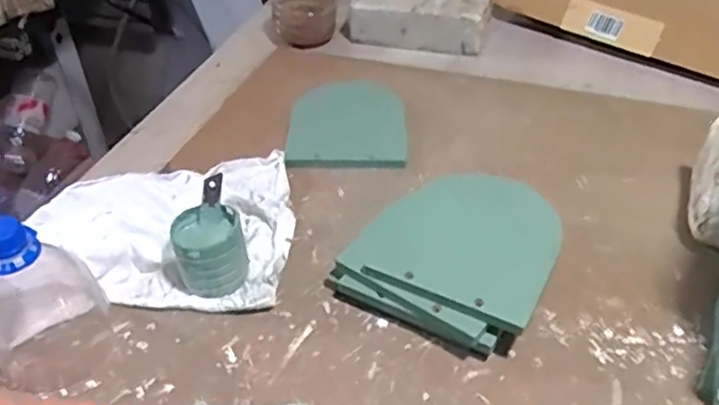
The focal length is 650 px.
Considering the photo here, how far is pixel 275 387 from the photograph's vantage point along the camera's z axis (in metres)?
0.537

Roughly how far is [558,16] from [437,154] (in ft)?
1.352

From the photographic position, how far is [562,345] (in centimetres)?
55.8

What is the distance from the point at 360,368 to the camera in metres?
0.545

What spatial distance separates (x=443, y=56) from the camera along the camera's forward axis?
999 millimetres

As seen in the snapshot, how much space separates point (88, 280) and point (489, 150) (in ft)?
1.528

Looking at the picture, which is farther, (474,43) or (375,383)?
(474,43)

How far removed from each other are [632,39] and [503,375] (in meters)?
0.607

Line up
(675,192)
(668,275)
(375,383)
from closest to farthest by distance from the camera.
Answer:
(375,383) < (668,275) < (675,192)

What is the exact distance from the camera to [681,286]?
606 millimetres

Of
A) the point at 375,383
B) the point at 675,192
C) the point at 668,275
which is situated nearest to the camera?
the point at 375,383

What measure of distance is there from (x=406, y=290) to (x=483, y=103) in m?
0.380

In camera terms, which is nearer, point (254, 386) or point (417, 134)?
point (254, 386)

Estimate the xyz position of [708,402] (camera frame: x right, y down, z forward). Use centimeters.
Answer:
(27.6, 15.8, 51.0)

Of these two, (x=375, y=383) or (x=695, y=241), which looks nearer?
(x=375, y=383)

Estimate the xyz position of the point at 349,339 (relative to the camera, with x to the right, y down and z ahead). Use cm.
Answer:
(-0.9, 12.1, 56.9)

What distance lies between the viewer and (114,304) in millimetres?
607

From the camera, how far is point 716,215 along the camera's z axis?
0.606 m

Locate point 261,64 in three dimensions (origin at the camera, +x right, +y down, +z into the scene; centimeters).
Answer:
(-14.8, -20.8, 97.5)

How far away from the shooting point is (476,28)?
3.032ft

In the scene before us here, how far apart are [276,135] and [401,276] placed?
15.34 inches

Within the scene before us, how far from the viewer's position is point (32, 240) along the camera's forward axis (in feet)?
1.639

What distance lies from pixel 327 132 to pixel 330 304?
24.3cm
